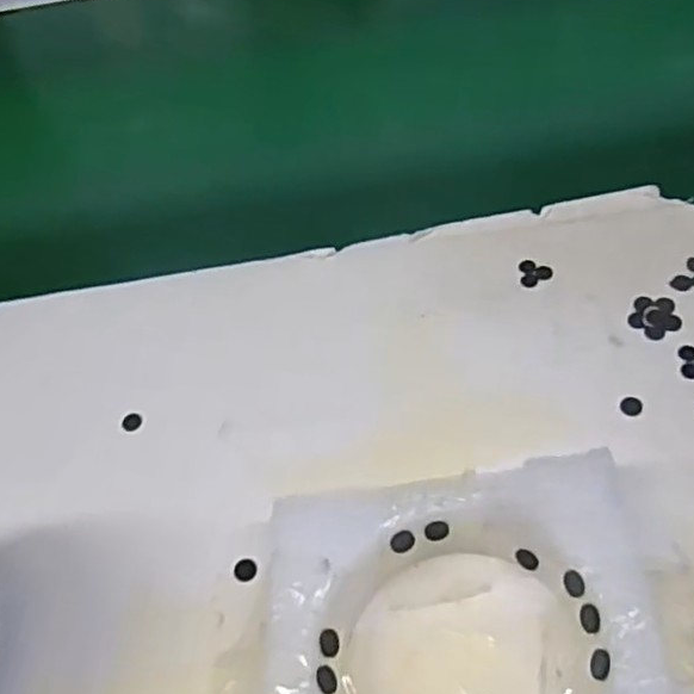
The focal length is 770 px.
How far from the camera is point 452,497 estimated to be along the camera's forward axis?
1.061 ft

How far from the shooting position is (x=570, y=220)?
43.8 centimetres

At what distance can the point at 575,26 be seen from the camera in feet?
3.892

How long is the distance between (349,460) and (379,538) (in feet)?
0.203

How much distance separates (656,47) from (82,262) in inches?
37.25

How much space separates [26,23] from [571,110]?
2.759ft

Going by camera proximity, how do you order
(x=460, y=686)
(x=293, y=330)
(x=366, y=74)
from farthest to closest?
1. (x=366, y=74)
2. (x=293, y=330)
3. (x=460, y=686)

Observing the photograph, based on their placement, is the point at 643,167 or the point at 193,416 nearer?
the point at 193,416

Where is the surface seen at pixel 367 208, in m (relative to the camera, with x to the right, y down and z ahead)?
(0.038, -0.248, 1.348)

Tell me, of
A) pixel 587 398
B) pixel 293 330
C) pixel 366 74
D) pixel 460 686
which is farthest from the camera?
pixel 366 74

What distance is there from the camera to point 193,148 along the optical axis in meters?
1.255

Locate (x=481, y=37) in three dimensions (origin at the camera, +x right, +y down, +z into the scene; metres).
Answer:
(0.217, -0.500, 1.205)

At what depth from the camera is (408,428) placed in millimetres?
382

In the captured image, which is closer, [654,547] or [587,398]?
[654,547]

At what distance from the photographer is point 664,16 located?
115.1cm

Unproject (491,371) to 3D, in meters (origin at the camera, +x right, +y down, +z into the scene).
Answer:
(0.075, 0.012, 0.395)

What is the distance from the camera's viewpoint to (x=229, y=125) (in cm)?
125.0

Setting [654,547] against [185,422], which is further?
[185,422]

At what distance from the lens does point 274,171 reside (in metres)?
1.309

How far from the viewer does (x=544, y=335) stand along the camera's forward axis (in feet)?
1.327

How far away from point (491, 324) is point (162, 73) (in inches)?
36.50

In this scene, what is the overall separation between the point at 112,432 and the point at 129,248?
34.88 inches

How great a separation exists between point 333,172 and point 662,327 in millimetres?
990
